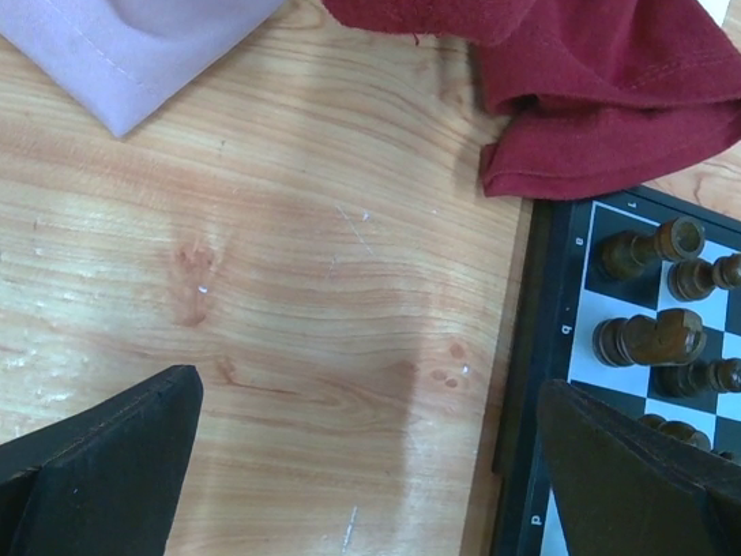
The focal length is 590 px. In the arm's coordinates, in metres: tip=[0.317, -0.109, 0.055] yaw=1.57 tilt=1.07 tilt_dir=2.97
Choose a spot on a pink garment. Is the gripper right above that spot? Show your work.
Pink garment: at (120, 37)
Going straight down, the gripper lands at: (329, 393)
Gap right in the picture ≈ -0.068 m
Gap up in the picture ≈ 0.094 m
Picture right, in the arm's axes = (cos(yaw), sin(yaw)) = (cos(1.57), sin(1.57)) = (0.001, 1.000)
Picture up, in the arm's axes = (-sin(yaw), cos(yaw)) = (-1.000, 0.001)
Move = gap right × picture right + gap up × picture up = -0.068 × (0.001, 1.000) + 0.094 × (-1.000, 0.001) = (-0.094, -0.068) m
New position = tip + move = (0.317, -0.109) + (-0.094, -0.068) = (0.223, -0.177) m
Length of the move = √((-0.094)² + (-0.068)²) = 0.116 m
Lined up (within 0.02 m)? 0.116 ≥ 0.02, so no
